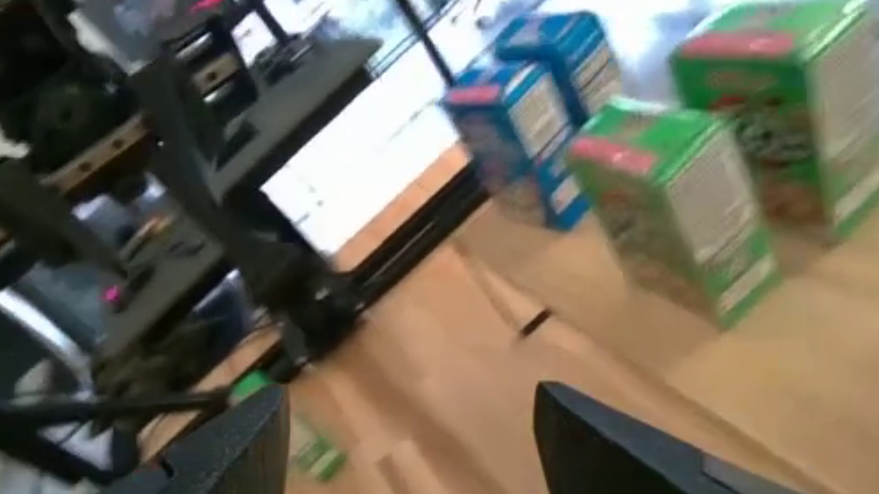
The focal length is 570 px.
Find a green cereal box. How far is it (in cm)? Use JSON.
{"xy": [658, 167], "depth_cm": 25.2}
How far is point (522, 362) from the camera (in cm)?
58.2
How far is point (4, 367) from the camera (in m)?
3.442
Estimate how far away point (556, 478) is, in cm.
9.5
